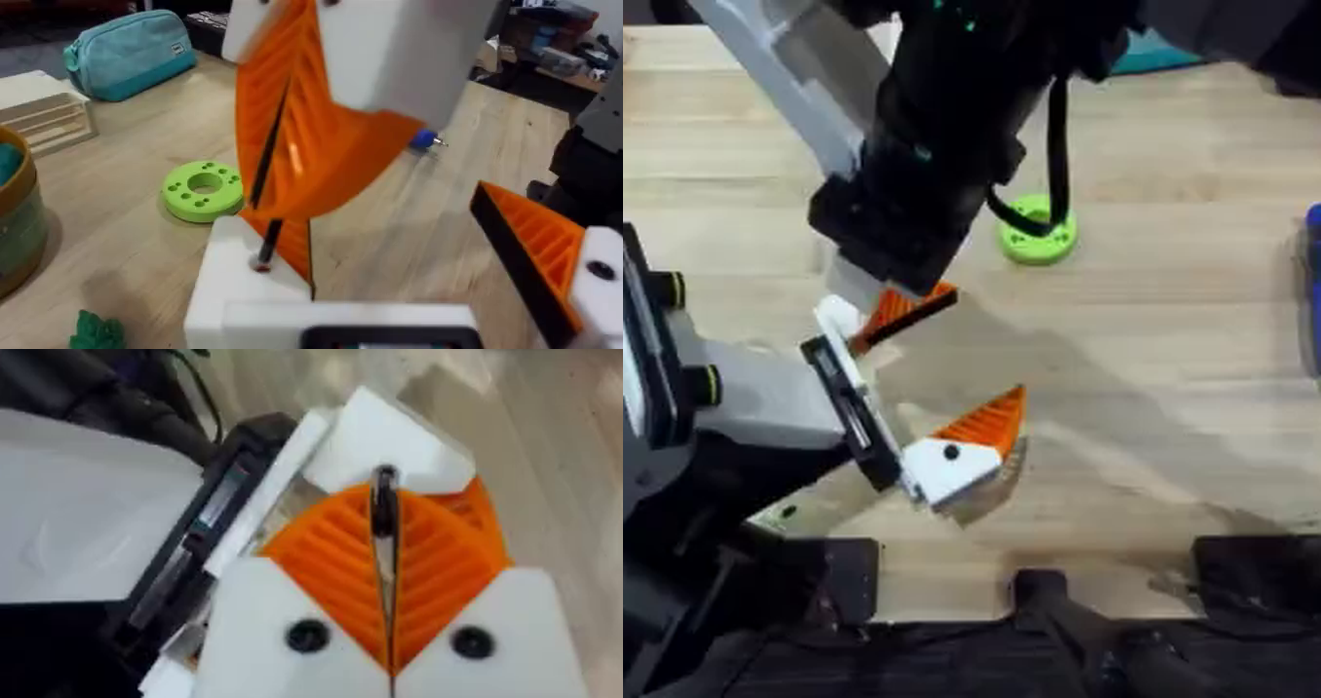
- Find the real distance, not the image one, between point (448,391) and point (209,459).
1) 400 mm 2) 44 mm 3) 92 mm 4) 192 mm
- 4
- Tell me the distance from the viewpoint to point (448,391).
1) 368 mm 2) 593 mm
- 1
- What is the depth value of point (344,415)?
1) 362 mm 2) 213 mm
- 2
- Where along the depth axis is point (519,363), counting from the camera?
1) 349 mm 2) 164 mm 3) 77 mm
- 1
